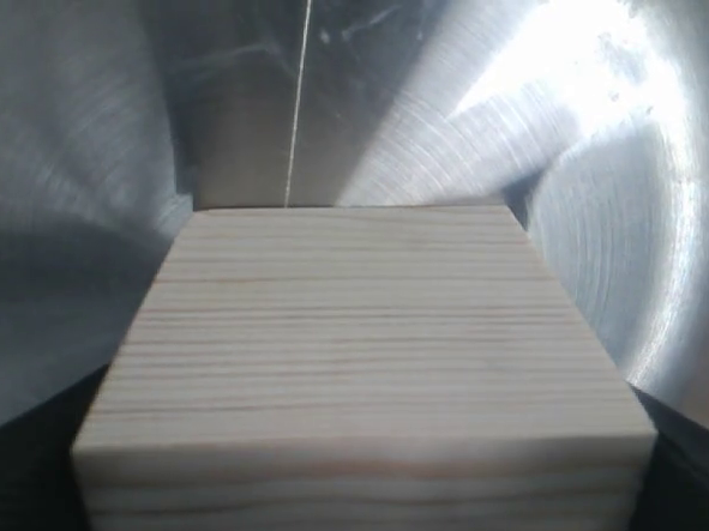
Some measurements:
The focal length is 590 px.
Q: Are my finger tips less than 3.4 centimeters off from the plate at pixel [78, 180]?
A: No
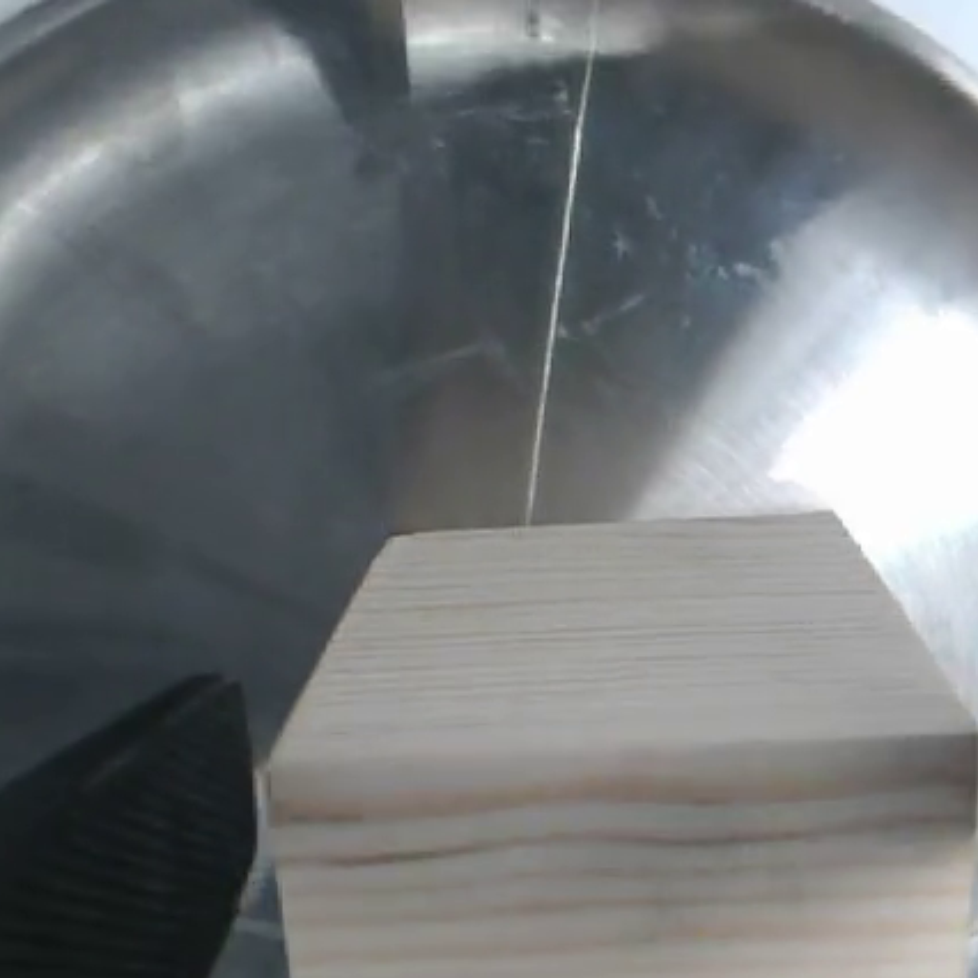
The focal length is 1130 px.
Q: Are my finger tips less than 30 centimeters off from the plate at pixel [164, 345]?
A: Yes
